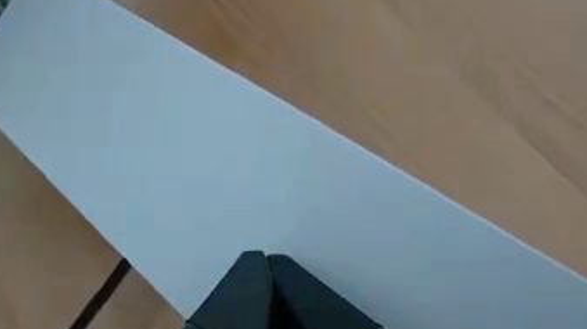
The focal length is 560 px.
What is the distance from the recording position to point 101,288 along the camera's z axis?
189 millimetres

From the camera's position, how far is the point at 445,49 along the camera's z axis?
0.166 m

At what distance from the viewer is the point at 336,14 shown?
18.6 centimetres

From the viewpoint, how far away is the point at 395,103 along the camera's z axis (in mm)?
167

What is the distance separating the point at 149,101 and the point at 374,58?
7.4 centimetres

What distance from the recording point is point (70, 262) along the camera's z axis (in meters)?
0.199

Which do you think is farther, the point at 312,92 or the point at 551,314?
the point at 312,92

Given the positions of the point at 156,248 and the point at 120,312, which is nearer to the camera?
the point at 156,248

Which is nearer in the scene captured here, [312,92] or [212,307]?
[212,307]

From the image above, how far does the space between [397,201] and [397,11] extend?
91 millimetres

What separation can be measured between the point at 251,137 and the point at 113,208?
0.125 ft

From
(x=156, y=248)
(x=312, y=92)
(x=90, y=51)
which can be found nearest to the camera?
(x=156, y=248)

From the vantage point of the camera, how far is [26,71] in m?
0.154

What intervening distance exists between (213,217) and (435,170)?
0.067m

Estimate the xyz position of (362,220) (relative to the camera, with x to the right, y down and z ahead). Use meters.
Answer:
(0.012, 0.010, 0.105)

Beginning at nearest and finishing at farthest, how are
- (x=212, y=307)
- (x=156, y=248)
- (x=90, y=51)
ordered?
1. (x=212, y=307)
2. (x=156, y=248)
3. (x=90, y=51)

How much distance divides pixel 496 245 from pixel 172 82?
7.8cm

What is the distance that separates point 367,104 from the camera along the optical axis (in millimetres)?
170

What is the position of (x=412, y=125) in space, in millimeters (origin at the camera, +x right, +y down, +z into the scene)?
(32, -11, 162)

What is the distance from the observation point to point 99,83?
0.141m

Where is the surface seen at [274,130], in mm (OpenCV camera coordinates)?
(-4, -7, 117)

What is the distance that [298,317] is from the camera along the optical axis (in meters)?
0.080

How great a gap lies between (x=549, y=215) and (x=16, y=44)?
15.2 centimetres
